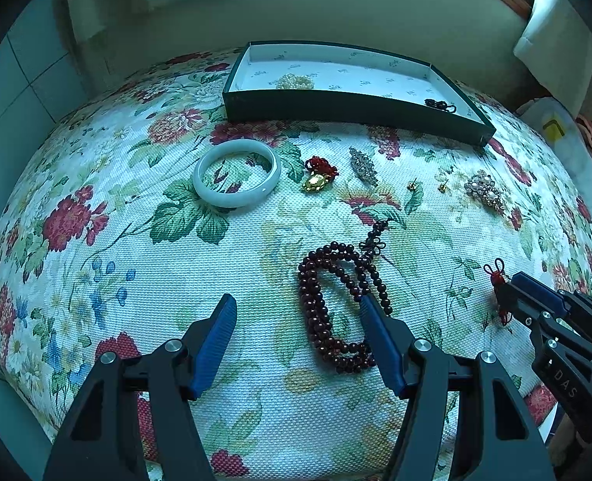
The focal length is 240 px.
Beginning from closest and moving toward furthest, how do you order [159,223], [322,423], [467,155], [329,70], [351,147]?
[322,423], [159,223], [351,147], [467,155], [329,70]

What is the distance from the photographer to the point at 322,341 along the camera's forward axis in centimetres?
11.8

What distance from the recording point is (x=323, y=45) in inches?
11.53

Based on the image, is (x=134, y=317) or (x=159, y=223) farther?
(x=159, y=223)

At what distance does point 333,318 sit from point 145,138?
0.25m

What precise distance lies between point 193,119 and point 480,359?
0.976 ft

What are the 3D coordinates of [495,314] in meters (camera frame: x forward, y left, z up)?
(0.130, -0.155, -0.058)

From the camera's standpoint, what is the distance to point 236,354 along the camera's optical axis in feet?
0.39

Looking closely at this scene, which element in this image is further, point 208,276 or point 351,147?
point 351,147

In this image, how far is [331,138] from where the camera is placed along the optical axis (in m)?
0.21

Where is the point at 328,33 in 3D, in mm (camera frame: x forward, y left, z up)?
(419, -78, 506)

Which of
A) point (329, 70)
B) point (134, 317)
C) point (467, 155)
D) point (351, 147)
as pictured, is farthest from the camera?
point (329, 70)

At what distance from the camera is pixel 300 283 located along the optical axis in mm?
134

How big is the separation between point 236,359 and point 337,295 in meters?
0.07

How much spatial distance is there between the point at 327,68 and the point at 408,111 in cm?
17.4

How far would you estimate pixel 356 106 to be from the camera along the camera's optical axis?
202 millimetres

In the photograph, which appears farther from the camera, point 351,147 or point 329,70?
point 329,70

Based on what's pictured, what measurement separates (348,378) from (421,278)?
8.1 centimetres

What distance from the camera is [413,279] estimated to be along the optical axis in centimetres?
14.4

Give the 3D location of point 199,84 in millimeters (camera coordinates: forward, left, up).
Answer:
(266, 138, 221)

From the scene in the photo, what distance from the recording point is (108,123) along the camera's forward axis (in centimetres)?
23.1

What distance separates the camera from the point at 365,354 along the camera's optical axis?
11.7 centimetres

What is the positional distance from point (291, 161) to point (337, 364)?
0.500 feet
